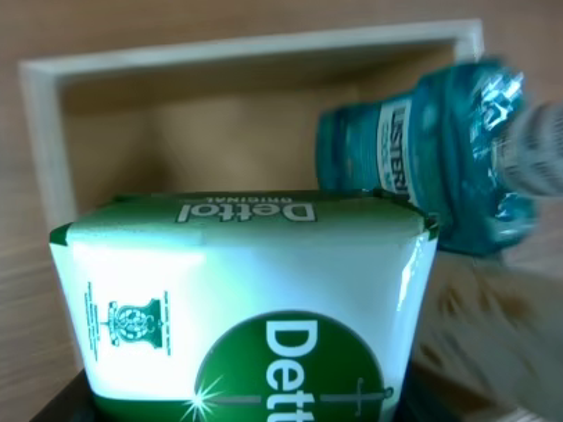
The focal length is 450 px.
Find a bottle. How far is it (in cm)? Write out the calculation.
Pixel: (449, 145)
Endpoints: (462, 64), (526, 234)
Apparent size = sqrt((526 - 462)^2 + (234 - 64)^2) = 182 px
Real size: about 6.9 cm
Distance from the camera = focal length * real size / apparent size = 450 * 6.9 / 182 = 17.1 cm
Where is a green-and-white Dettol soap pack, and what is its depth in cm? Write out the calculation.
Pixel: (246, 293)
Endpoints: (74, 324), (415, 324)
Apparent size = 415 - 74 = 341 px
Real size: about 5.0 cm
Distance from the camera = focal length * real size / apparent size = 450 * 5.0 / 341 = 6.6 cm
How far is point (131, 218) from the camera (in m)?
0.067
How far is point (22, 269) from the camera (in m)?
0.243
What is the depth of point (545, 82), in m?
0.342
